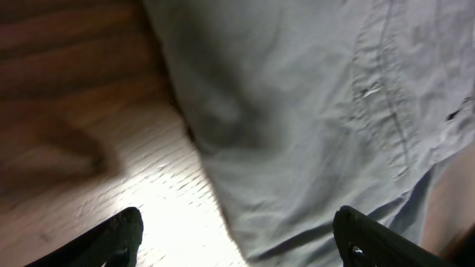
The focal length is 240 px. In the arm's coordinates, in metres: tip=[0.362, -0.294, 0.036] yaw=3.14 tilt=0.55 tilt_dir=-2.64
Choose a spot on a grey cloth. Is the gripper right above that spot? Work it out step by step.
Grey cloth: pixel (323, 84)
Where the gripper would land: (199, 180)
Gap right in the image ≈ 0.083 m
Gap up in the image ≈ 0.053 m
Image right, in the arm's axes = (cos(yaw), sin(yaw)) = (cos(3.14), sin(3.14)) = (-1.000, 0.002)
Image up, in the arm's axes = (-sin(yaw), cos(yaw)) = (-0.002, -1.000)
Move = gap right × image right + gap up × image up = 0.083 × (-1.000, 0.002) + 0.053 × (-0.002, -1.000) = (-0.083, -0.053) m
Goal = tip + move = (0.362, -0.294) + (-0.083, -0.053) = (0.279, -0.347) m
Length of the move = √((-0.083)² + (-0.053)²) = 0.098 m
Lined up (within 0.02 m)? 0.098 ≥ 0.02, so no
